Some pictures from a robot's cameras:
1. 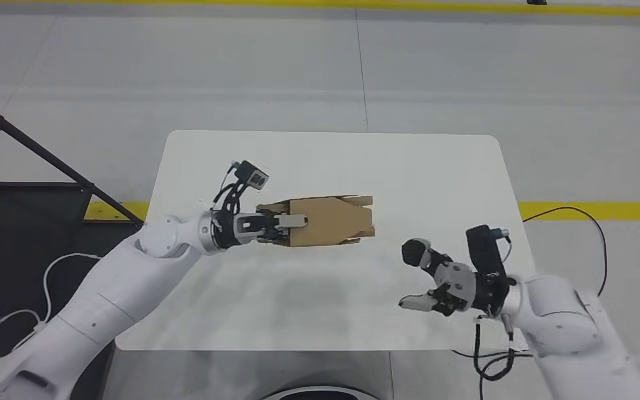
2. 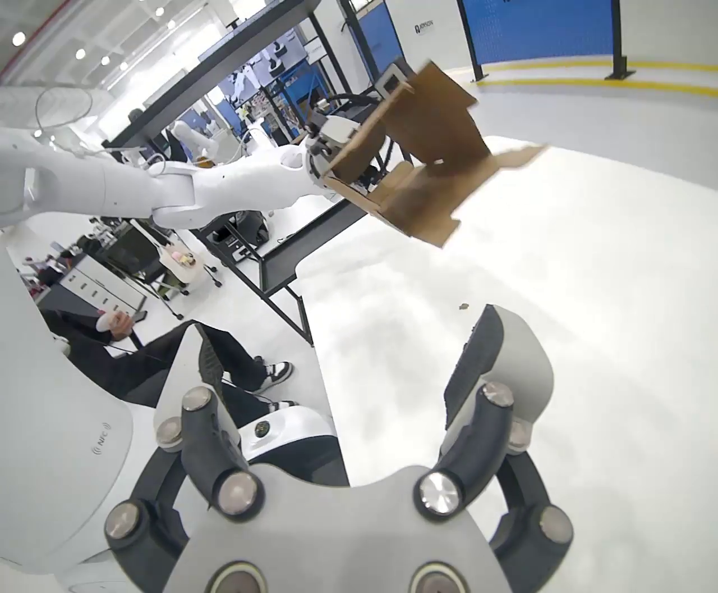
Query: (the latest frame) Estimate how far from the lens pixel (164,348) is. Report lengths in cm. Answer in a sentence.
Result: It's 86.8 centimetres away.
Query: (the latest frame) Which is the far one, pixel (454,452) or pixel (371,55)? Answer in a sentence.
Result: I think pixel (371,55).
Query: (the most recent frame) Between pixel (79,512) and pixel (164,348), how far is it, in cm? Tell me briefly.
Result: Around 68.3 centimetres, point to point.
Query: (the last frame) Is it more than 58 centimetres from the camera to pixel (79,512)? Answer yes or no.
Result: no
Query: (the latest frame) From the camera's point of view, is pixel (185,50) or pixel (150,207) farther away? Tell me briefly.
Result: Pixel (185,50).
